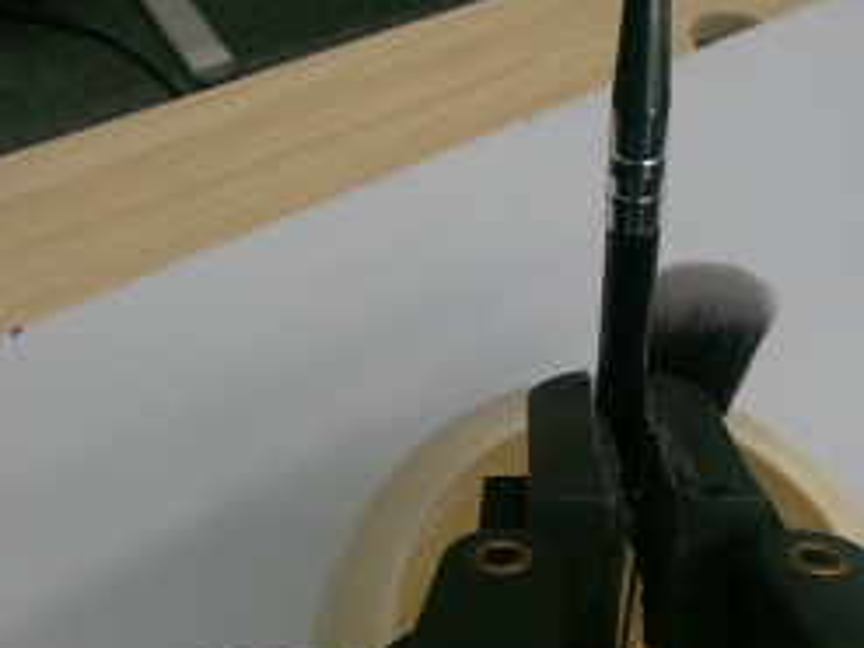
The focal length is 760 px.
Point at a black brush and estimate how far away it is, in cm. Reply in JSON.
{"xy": [711, 309], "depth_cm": 9.4}
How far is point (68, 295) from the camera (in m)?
0.268
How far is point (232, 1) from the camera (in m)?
1.283
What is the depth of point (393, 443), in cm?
23.5
